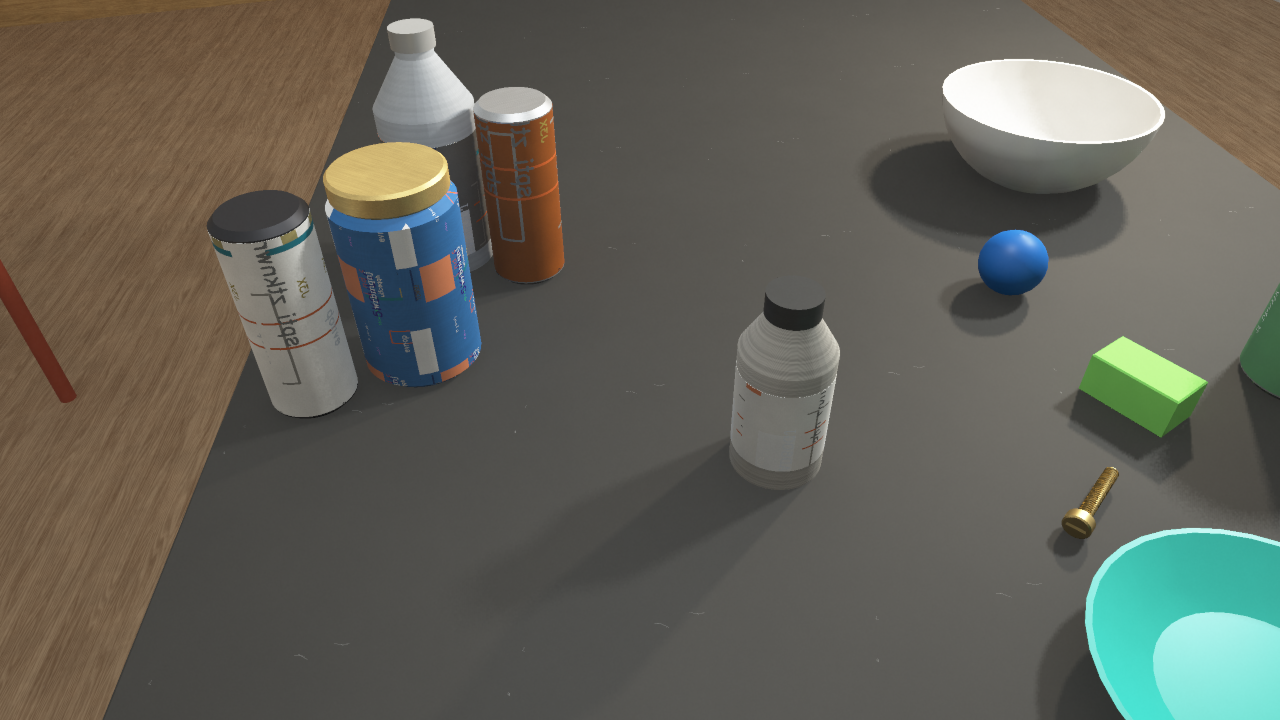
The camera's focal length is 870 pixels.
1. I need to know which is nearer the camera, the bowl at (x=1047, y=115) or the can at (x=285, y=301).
That would be the can.
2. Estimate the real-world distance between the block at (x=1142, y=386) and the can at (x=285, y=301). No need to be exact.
It comes to 50cm.
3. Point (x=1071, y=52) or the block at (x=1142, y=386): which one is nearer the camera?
The block at (x=1142, y=386) is the nearer one.
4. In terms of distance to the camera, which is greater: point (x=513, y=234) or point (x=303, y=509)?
My answer is point (x=513, y=234).
